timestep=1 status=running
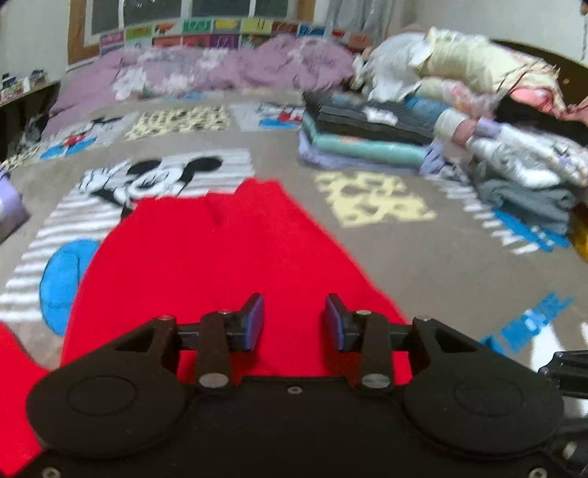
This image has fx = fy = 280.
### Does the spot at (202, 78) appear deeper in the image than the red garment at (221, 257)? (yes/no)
Yes.

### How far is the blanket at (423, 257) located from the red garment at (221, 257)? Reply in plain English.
distance from the blanket at (423, 257) to the red garment at (221, 257) is roughly 19.8 centimetres

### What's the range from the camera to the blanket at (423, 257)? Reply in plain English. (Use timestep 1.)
The blanket at (423, 257) has a depth from the camera of 26.3 centimetres.

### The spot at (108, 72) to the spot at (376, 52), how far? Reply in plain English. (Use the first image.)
As the crow flies, the spot at (108, 72) to the spot at (376, 52) is 134.4 centimetres.

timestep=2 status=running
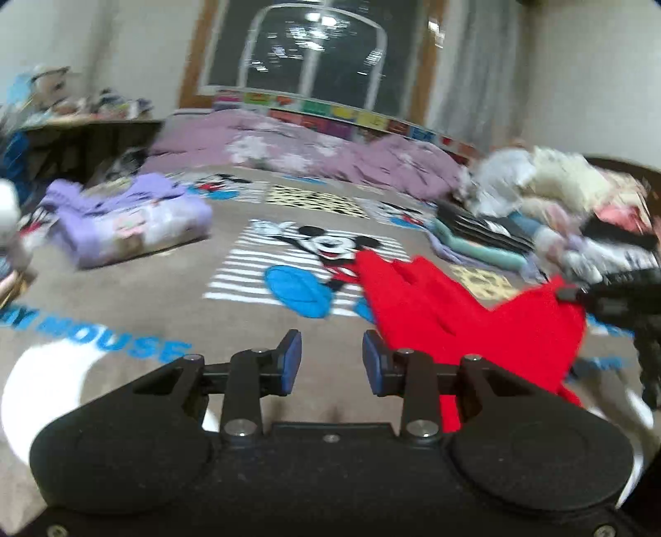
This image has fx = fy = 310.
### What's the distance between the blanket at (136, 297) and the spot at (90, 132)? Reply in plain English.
A straight line from the blanket at (136, 297) to the spot at (90, 132) would be 200.1 centimetres long.

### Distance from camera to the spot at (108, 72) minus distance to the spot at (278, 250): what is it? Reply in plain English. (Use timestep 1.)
The range offset of the spot at (108, 72) beyond the spot at (278, 250) is 71.4 centimetres.

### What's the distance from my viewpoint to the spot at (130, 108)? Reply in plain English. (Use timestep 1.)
The camera is separated from the spot at (130, 108) by 80.5 centimetres.

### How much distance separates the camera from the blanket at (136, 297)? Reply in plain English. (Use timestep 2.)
From the lens, the blanket at (136, 297) is about 26.1 centimetres away.

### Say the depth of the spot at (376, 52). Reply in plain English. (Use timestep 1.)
Measured from the camera, the spot at (376, 52) is 109.8 centimetres away.

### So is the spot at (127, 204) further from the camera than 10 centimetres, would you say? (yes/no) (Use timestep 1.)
Yes.

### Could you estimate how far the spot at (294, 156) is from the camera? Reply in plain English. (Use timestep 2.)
From where the picture was taken, the spot at (294, 156) is about 139.6 centimetres away.

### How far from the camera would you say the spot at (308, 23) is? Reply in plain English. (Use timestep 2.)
Measured from the camera, the spot at (308, 23) is 143.2 centimetres away.

